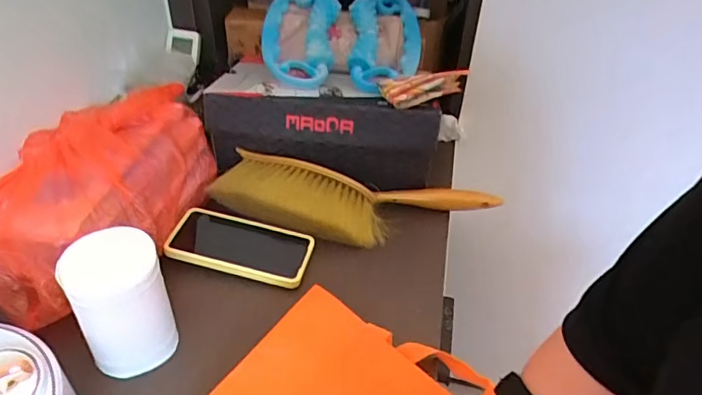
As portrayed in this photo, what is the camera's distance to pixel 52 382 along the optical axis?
0.39 meters

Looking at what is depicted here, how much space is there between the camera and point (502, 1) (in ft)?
2.67

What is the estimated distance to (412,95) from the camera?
2.118 ft

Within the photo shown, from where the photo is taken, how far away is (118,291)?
1.408 feet

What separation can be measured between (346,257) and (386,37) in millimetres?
356

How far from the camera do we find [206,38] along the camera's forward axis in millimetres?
838

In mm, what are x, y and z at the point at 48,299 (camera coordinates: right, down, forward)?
(-305, 103, 504)

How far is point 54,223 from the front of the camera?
495mm

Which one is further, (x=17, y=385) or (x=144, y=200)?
(x=144, y=200)

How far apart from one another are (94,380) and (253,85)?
1.375 feet

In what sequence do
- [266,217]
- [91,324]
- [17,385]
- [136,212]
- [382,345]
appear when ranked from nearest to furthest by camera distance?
[17,385] < [91,324] < [382,345] < [136,212] < [266,217]

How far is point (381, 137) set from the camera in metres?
0.64

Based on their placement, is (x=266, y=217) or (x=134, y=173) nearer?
(x=134, y=173)

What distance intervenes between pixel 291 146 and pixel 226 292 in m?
0.21

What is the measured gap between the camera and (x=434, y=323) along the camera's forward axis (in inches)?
29.13

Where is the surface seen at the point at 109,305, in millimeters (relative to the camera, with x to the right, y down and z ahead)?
(-207, 93, 430)

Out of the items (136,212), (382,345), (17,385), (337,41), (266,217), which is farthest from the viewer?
(337,41)

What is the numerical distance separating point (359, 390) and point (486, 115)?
1.909ft

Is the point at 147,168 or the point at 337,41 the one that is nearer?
the point at 147,168

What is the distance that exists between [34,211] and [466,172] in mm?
697

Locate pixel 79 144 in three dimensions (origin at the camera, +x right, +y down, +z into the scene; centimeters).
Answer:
(-29.4, -5.8, 54.2)

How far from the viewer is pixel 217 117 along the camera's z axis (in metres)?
0.66

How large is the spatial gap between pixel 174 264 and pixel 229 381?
0.19 metres
